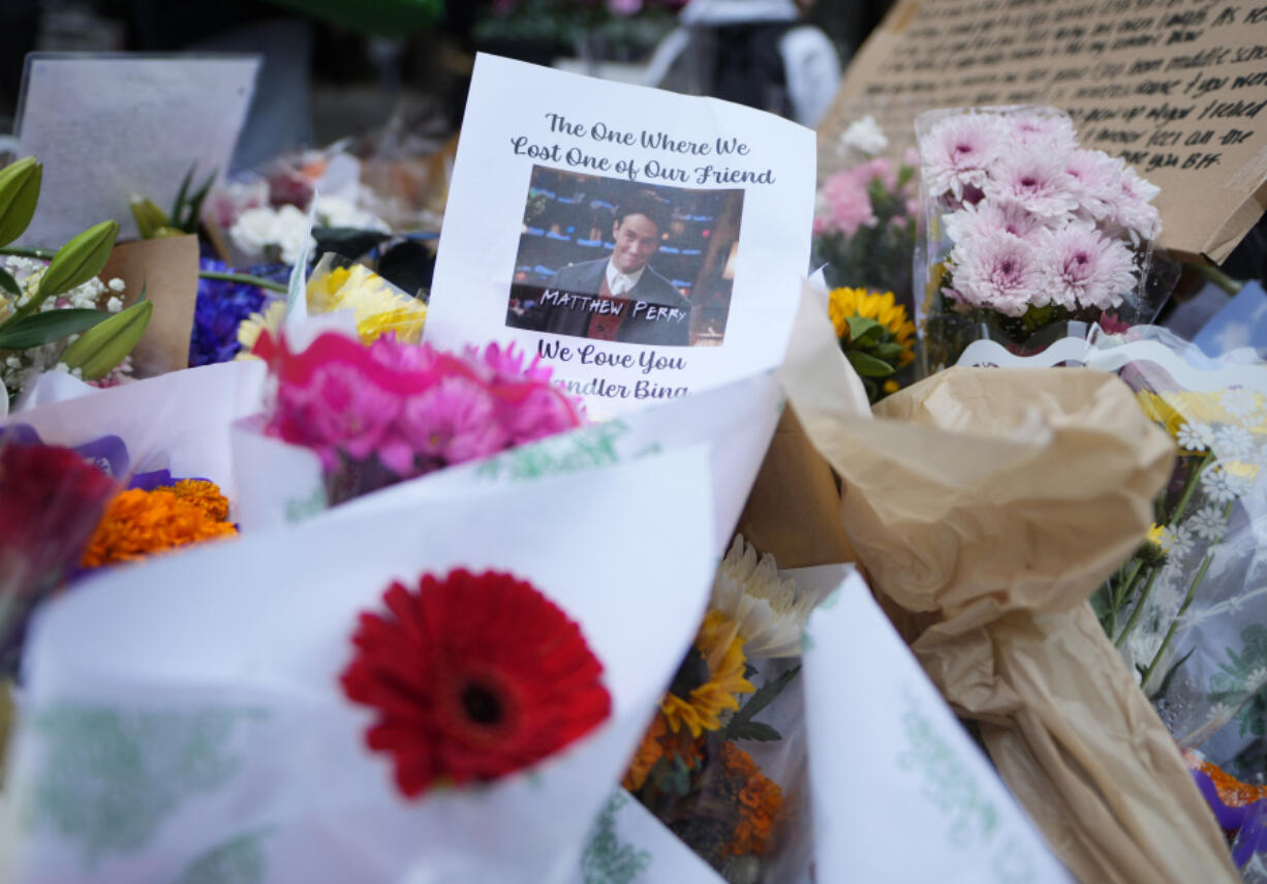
breadth of the flower bouquet near (1027, 233) (mm): 185
nearer the camera, the paper card with photograph or the flower wrapper cone near (1020, 588): flower wrapper cone
estimated width of the paper card with photograph (mm): 224
